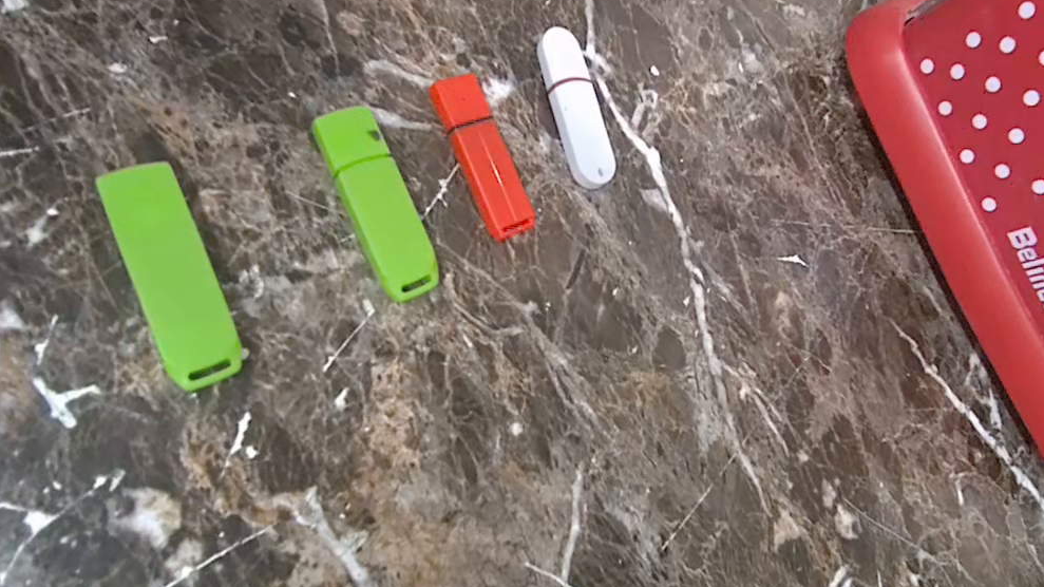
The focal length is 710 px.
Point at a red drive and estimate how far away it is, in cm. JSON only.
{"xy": [458, 92], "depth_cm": 24.8}
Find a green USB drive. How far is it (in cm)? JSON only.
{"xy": [387, 224], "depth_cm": 22.3}
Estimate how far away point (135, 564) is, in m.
0.18
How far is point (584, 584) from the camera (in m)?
0.24
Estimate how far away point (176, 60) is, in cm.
21.0
